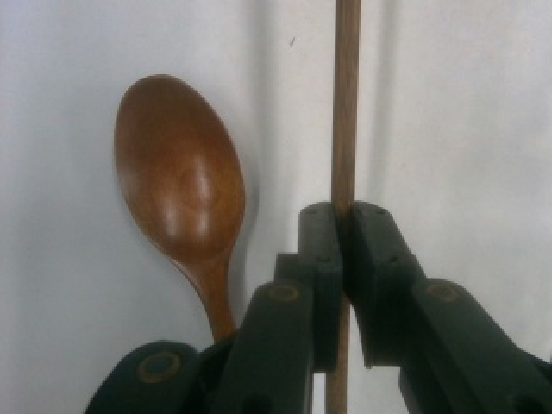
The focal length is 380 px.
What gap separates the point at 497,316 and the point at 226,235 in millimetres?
129

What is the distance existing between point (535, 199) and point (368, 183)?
8.0 cm

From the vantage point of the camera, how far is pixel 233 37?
142 millimetres

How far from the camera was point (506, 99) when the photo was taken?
154mm

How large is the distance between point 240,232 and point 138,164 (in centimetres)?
4.6

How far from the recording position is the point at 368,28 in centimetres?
14.6

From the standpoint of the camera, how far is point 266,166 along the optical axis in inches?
5.86

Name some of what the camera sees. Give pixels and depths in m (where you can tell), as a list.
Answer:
- thin wooden chopstick (344, 104)
- brown wooden spoon (180, 188): 0.129 m

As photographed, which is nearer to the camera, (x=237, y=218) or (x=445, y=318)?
(x=445, y=318)

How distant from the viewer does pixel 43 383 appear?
151 millimetres

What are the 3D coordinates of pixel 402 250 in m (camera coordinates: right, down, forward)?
(0.026, 0.009, 0.074)

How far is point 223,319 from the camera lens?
14.1 cm

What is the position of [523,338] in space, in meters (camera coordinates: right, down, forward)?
(0.117, 0.063, 0.167)

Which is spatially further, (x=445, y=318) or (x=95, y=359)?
(x=95, y=359)

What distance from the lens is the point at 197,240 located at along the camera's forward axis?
0.13 m

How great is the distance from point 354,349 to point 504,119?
119mm

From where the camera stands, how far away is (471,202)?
15.7 cm

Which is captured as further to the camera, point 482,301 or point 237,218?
point 482,301
